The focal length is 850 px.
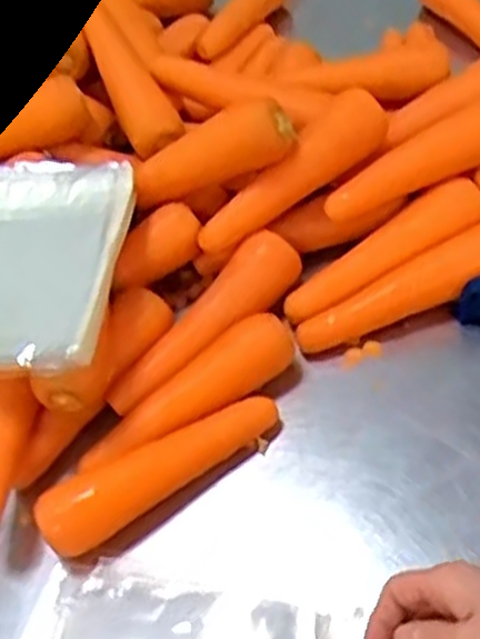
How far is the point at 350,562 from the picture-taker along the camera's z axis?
1.807ft

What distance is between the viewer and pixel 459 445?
61.7 centimetres

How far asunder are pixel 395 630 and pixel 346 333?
27.9cm

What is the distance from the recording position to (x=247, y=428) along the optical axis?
0.64m

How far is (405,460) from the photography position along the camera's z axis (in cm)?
61.9

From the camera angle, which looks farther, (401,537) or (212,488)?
(212,488)

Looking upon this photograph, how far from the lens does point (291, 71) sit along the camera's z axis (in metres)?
0.85

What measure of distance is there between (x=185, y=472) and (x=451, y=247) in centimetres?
27.7

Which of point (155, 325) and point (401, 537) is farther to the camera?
point (155, 325)

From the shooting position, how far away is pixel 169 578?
0.56 m

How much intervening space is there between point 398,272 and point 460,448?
0.15 metres

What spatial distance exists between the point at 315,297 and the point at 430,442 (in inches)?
6.18

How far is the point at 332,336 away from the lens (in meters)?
0.68

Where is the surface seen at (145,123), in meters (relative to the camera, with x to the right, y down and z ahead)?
(-0.081, -0.167, 0.790)

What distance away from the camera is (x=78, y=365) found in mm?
593

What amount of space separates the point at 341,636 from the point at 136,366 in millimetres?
287

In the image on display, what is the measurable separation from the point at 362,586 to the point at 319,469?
4.22 inches

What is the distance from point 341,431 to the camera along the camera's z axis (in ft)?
2.11

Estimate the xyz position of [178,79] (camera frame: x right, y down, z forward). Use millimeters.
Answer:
(-53, -212, 821)

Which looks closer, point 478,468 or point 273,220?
point 478,468

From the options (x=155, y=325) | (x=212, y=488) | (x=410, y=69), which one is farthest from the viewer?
(x=410, y=69)

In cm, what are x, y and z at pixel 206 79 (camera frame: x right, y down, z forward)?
(-2.8, -21.1, 81.4)

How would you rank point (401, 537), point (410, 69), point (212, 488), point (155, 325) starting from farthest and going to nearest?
point (410, 69), point (155, 325), point (212, 488), point (401, 537)
